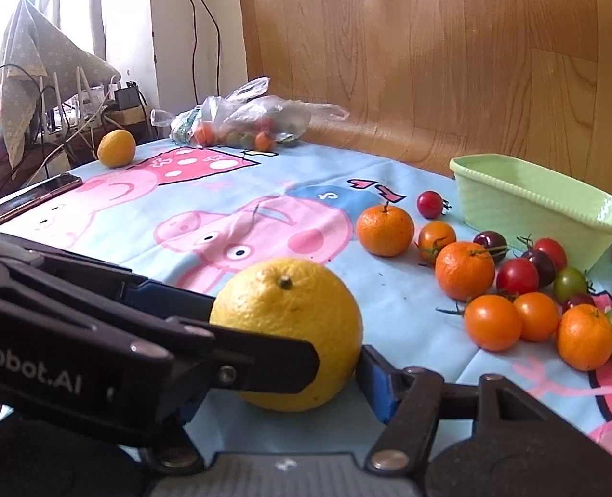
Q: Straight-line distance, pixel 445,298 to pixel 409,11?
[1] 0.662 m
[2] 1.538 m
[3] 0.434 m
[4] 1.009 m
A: 3
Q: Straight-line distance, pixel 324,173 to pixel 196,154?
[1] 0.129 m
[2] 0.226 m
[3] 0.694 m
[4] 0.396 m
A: 2
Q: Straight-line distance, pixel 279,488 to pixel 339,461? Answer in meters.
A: 0.012 m
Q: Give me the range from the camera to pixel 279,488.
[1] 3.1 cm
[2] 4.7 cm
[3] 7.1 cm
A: 2
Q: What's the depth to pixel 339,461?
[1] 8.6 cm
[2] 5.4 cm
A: 2
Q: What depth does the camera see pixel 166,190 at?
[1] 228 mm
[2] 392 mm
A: 2
